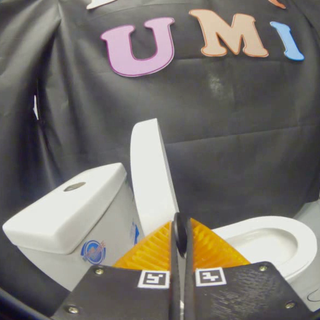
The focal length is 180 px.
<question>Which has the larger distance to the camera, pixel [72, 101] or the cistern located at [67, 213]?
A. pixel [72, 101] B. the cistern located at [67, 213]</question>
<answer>A. pixel [72, 101]</answer>
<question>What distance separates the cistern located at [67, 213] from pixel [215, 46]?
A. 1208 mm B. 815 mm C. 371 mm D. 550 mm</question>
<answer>B. 815 mm</answer>
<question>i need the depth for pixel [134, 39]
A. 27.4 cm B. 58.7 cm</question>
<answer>B. 58.7 cm</answer>
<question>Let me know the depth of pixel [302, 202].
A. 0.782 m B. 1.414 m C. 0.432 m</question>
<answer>A. 0.782 m</answer>
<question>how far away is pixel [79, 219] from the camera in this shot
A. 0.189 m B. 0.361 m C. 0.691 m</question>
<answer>A. 0.189 m</answer>
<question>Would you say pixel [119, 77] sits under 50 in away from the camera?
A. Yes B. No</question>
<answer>A. Yes</answer>
